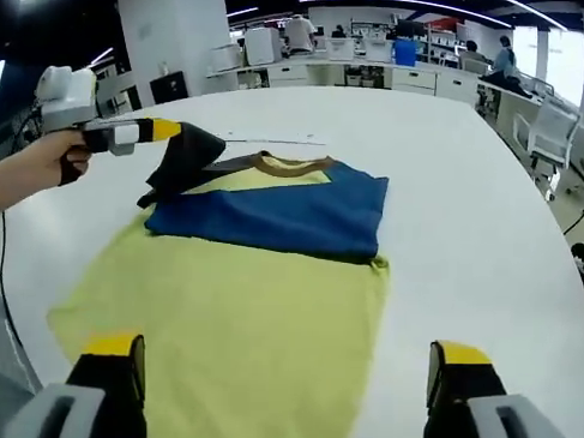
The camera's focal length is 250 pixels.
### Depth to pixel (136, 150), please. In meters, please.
~0.62 m

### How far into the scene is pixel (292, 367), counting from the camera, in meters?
~0.17 m

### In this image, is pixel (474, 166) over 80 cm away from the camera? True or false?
false

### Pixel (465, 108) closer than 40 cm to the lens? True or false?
false

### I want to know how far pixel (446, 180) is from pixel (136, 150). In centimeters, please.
~77 cm

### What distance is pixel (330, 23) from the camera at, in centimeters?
~486 cm

